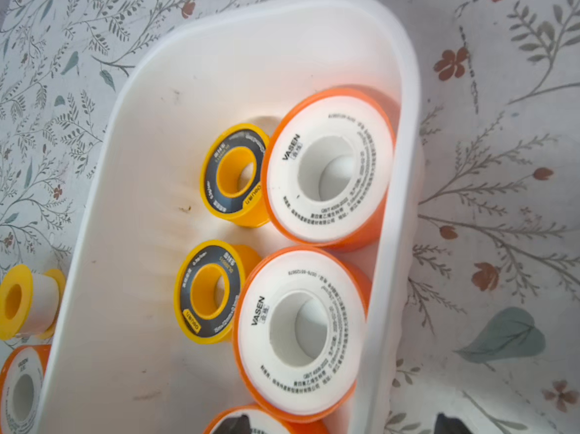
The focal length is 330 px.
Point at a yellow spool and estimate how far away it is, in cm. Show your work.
Location: (233, 199)
Endpoints: (234, 125), (234, 223)
Apparent size = 223 - 125 = 98 px
Real size: about 5.6 cm
Distance = focal length * real size / apparent size = 330 * 5.6 / 98 = 18.9 cm
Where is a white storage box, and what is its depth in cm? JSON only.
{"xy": [135, 390], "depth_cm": 19.4}
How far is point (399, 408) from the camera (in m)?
0.15
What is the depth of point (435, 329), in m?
0.15
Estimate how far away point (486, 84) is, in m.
0.16
